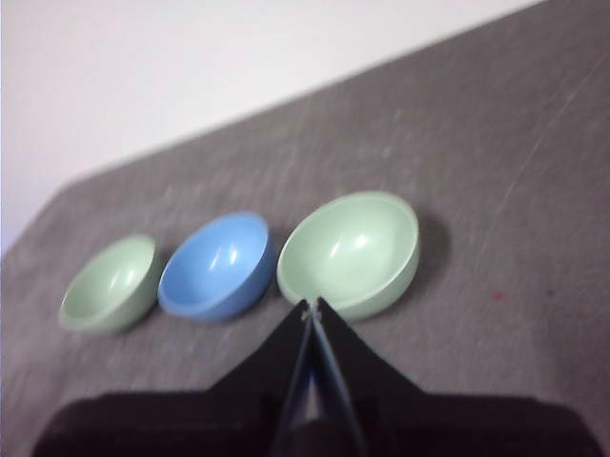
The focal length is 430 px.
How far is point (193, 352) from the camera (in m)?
0.46
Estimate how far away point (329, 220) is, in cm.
43.7
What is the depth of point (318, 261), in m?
0.45
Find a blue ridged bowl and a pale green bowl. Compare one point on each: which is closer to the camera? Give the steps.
Blue ridged bowl: pixel (216, 264), depth ≈ 52.2 cm
Pale green bowl: pixel (111, 282), depth ≈ 57.7 cm
Comparison: 52.2 < 57.7
Closer: blue ridged bowl
